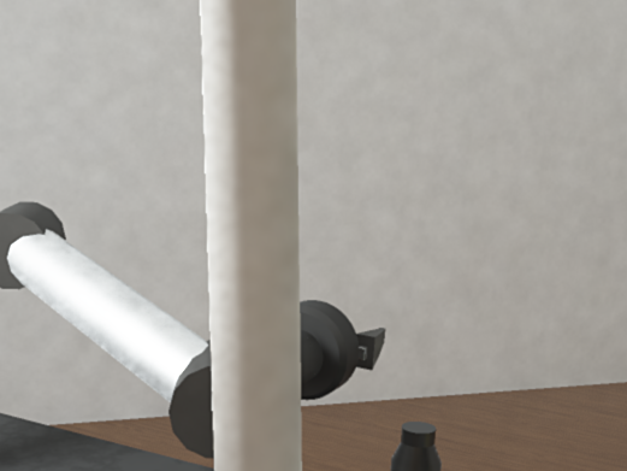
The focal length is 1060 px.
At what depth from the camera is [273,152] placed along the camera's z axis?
45.1 centimetres

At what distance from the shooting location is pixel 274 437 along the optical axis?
47.1cm

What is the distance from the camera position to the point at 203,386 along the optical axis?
71.0 cm

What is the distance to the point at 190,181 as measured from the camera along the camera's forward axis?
293.5 centimetres

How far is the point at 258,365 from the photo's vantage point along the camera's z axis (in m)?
0.463

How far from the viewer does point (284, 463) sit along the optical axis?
47.6 centimetres

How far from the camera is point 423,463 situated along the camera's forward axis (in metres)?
0.900
